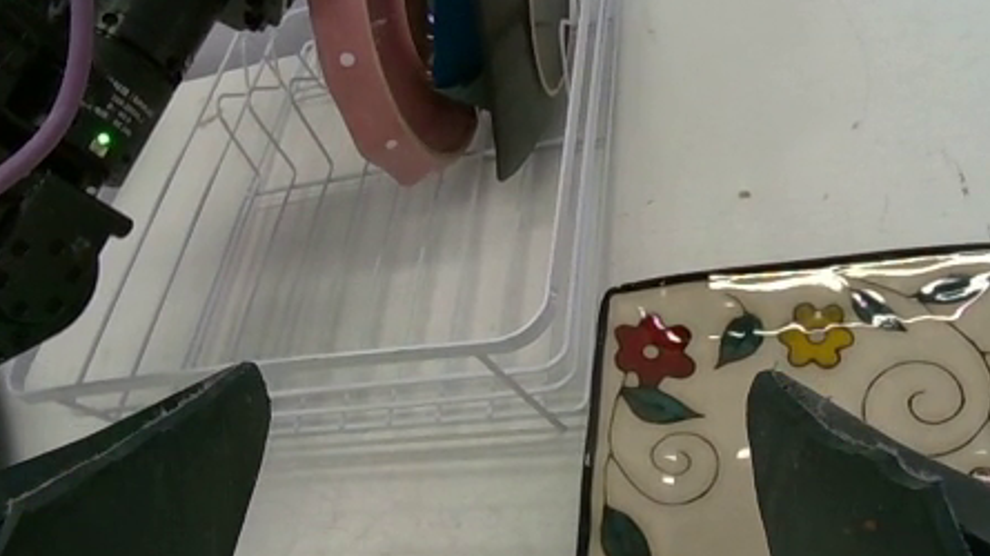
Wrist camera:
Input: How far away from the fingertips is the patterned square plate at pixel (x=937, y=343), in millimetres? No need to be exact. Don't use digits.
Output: three hundred nine millimetres
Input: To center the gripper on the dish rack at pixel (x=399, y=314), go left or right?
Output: left
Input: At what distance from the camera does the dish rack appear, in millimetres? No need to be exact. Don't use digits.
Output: five hundred thirty-seven millimetres
